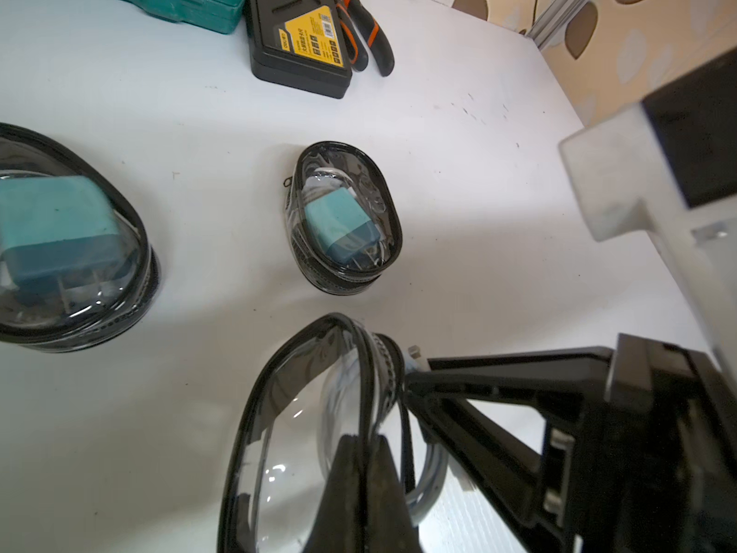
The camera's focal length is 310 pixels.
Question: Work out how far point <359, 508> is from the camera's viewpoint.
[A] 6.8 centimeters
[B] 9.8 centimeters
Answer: A

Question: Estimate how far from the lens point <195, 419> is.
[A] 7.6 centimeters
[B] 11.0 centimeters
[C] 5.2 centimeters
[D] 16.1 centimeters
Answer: D

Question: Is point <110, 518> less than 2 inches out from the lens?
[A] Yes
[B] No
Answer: B

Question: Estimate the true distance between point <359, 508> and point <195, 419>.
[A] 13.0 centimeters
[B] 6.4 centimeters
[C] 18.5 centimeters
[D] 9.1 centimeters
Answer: A

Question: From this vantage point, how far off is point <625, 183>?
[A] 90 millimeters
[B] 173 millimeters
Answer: A

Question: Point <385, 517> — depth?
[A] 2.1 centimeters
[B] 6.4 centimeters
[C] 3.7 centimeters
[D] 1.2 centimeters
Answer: B

